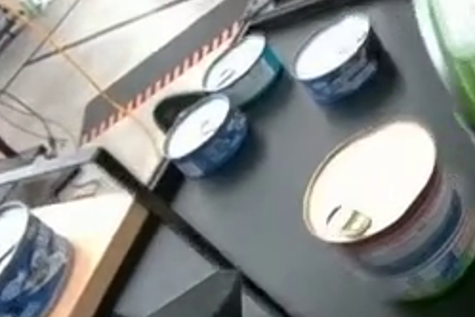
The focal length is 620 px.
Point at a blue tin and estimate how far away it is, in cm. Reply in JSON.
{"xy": [241, 75], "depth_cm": 64.2}
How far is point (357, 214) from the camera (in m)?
0.347
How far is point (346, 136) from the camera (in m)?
0.527
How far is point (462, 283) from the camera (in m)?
0.367
